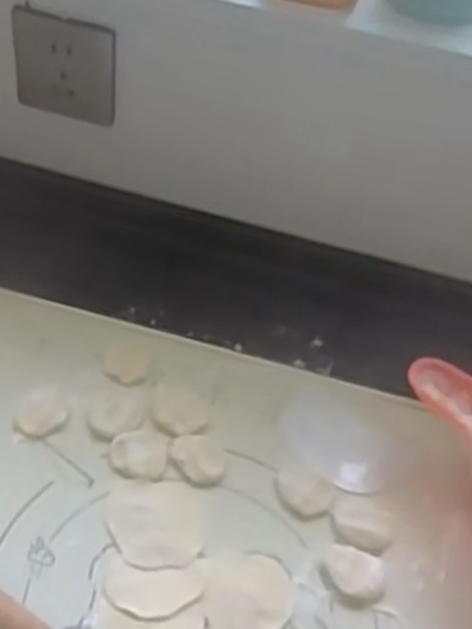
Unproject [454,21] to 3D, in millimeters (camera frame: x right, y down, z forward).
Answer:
(157, -211, 674)

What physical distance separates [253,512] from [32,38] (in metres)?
0.415

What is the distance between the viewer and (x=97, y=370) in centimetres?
71.6

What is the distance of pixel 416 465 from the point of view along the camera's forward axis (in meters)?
0.676

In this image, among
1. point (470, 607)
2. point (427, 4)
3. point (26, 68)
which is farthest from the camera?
point (26, 68)

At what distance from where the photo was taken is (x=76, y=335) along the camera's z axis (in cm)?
74.0

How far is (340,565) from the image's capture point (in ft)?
1.982

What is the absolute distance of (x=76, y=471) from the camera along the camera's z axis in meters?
0.652

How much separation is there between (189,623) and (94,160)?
17.40 inches

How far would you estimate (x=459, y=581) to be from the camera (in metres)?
0.619

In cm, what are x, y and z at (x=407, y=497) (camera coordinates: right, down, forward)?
(12.5, 13.6, 65.6)

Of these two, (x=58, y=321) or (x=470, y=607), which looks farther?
(x=58, y=321)

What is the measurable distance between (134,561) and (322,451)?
0.165 m

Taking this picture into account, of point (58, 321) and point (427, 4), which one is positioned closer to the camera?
point (427, 4)

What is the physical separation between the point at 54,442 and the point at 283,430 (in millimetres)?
175

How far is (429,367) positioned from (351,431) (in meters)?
0.079

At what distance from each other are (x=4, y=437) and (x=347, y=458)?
25.9 cm

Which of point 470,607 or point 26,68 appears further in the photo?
point 26,68

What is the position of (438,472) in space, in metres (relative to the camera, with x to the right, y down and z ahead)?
(0.151, 0.120, 0.675)

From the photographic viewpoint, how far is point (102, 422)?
67.8 cm

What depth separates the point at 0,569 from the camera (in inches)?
23.35

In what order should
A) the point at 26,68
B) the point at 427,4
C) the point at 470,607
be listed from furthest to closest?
the point at 26,68 > the point at 427,4 > the point at 470,607

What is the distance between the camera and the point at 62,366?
71.5 centimetres
